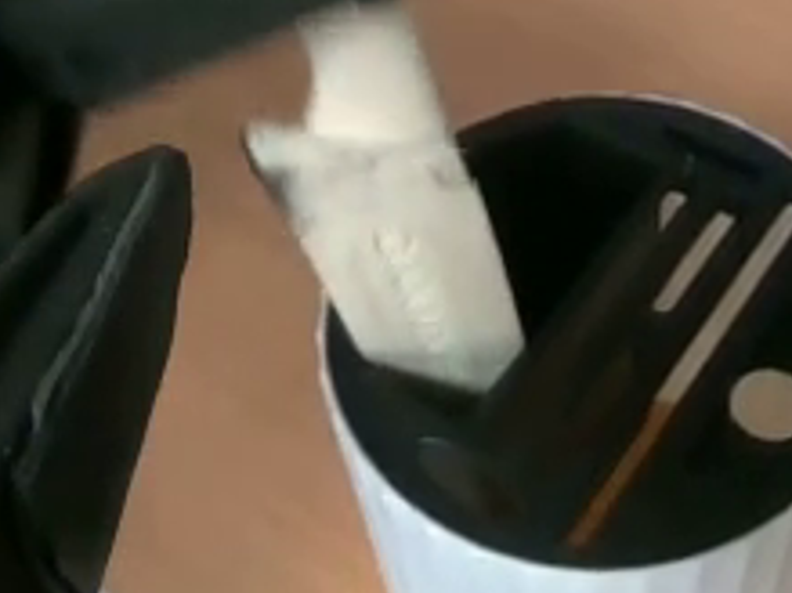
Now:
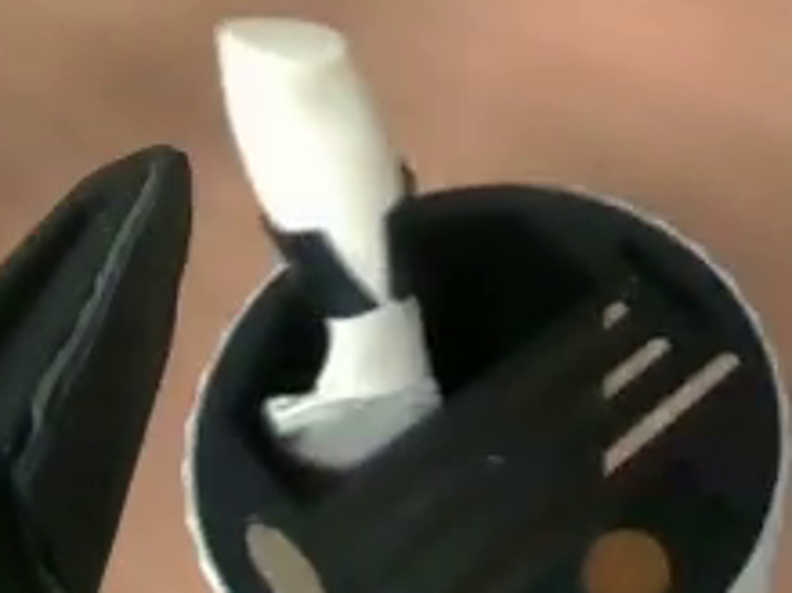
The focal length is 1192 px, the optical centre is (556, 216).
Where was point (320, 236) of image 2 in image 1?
moved
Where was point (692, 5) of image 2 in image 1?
out of view
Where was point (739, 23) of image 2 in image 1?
out of view
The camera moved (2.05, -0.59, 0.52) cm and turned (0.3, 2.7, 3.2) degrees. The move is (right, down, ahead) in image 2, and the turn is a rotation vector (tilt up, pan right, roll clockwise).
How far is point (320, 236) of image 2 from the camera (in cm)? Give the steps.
Same point in image 1: it moved, so can't triangulate
Depth ≈ 25.9 cm
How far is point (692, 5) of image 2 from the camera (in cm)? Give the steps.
Same point in image 1: out of view, so can't triangulate
Depth ≈ 65.1 cm
